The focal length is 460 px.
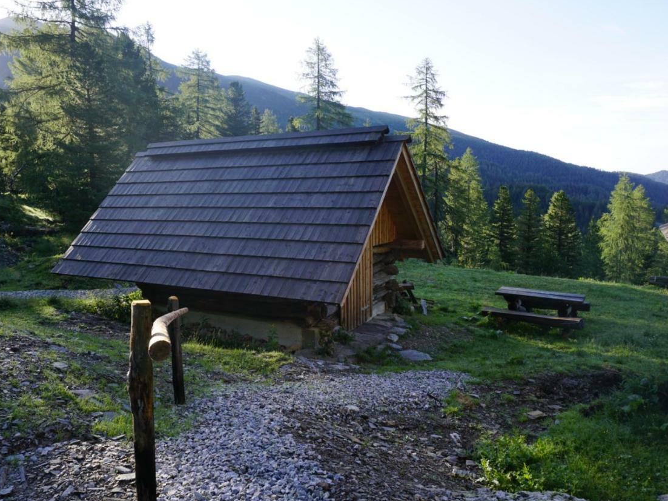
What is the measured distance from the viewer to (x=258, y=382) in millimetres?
7370

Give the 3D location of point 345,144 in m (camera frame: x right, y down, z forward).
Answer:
(0.29, -2.62, 11.28)

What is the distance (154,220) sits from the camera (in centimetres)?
1223

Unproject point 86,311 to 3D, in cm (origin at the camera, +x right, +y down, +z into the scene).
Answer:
(-638, 156, 1189)

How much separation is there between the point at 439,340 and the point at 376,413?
5453 millimetres

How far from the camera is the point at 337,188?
34.2 feet

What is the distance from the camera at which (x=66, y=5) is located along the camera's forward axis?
21965 mm

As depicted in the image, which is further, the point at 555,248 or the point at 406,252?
the point at 555,248

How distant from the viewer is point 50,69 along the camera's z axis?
74.2 ft

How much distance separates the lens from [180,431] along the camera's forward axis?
5.17m

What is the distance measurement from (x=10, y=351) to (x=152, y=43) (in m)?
50.2

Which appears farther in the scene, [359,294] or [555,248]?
[555,248]

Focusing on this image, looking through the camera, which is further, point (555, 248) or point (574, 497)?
point (555, 248)

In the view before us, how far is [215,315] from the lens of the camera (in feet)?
36.2

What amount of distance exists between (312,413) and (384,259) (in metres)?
7.88

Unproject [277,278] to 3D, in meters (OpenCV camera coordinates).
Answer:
(-1.15, 0.57, 9.39)

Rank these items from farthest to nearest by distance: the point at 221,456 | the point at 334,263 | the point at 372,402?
the point at 334,263 > the point at 372,402 > the point at 221,456

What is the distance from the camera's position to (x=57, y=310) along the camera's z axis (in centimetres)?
1160

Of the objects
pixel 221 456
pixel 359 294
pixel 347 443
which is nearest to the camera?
pixel 221 456

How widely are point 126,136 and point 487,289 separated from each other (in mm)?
20264

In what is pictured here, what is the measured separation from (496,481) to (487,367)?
15.9 feet

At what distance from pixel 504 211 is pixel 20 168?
41.8 m

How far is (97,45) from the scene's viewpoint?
23.8m
